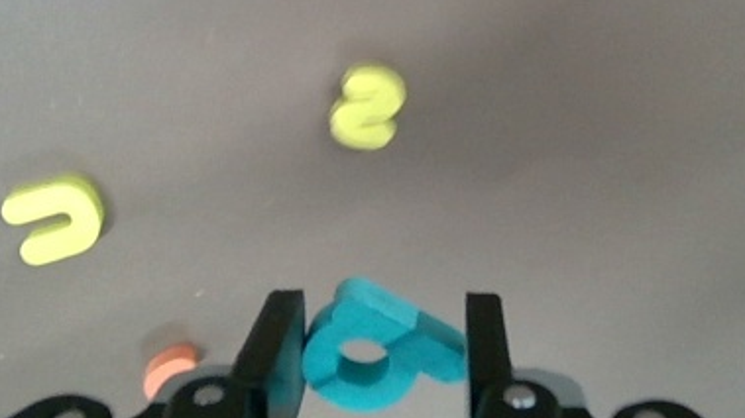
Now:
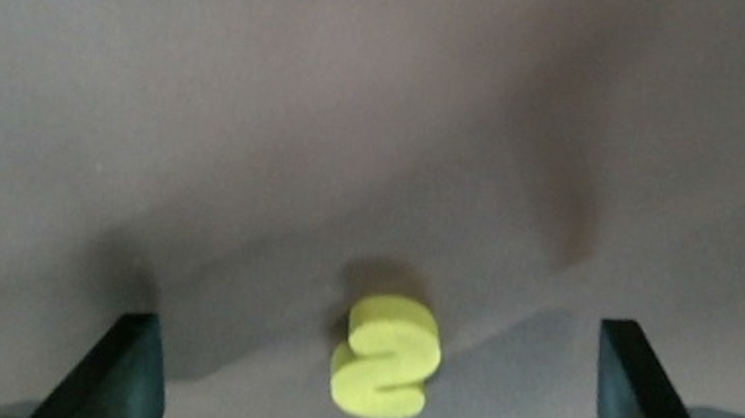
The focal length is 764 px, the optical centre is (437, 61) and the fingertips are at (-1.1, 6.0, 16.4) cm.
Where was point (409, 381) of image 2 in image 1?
[380, 119]
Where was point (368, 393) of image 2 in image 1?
[354, 128]
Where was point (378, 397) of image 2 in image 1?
[361, 130]
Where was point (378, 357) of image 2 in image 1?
[360, 101]
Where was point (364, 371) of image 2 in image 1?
[351, 111]
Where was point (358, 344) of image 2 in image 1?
[348, 90]
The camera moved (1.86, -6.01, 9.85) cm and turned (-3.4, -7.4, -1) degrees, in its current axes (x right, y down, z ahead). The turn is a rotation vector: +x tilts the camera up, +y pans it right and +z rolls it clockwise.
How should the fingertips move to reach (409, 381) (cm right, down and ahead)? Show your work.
Match in image 1: (380, 119)
Lens distortion: small
Corrected for the turn = (380, 119) rotated by (3.4, 7.4, 1) degrees = (478, 73)
Shift in y = 73 - 381 = -308 px
Pixels from centre = 73 - 61 = 12 px
Depth = (focal length · move down - pixels from centre · move ahead) / shift = (764 · (-6.01) - 12 · 9.85) / (-308) = (-4591.64 - 118.2) / (-308) = -4709.84 / (-308) = 15.3 cm
Right of the camera = (x - centre x) · depth / focal length = (409 - 437) · 15.3 / 764 = -0.6 cm
Down from the camera = (y - centre y) · depth / focal length = (381 - 61) · 15.3 / 764 = 6.4 cm
Offset = (right, down, depth) - fingertips = (-0.6, 6.4, 15.3) - (-1.1, 6.0, 16.4) = (0.5, 0.4, -1.1) cm
Between the fingers? yes
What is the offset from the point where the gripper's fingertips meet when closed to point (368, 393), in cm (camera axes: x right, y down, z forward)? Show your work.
Match in image 1: (354, 128)
Lens distortion: small
Corrected for the turn = (354, 128) rotated by (3.4, 7.4, 1) degrees = (452, 82)
Shift in y = 82 - 393 = -311 px
Pixels from centre = 82 - 61 = 21 px
Depth = (focal length · move down - pixels from centre · move ahead) / shift = (764 · (-6.01) - 21 · 9.85) / (-311) = (-4591.64 - 206.85) / (-311) = -4798.49 / (-311) = 15.4 cm
Right of the camera = (x - centre x) · depth / focal length = (368 - 437) · 15.4 / 764 = -1.4 cm
Down from the camera = (y - centre y) · depth / focal length = (393 - 61) · 15.4 / 764 = 6.7 cm
Offset = (right, down, depth) - fingertips = (-1.4, 6.7, 15.4) - (-1.1, 6.0, 16.4) = (-0.3, 0.7, -1.0) cm
Between the fingers? yes
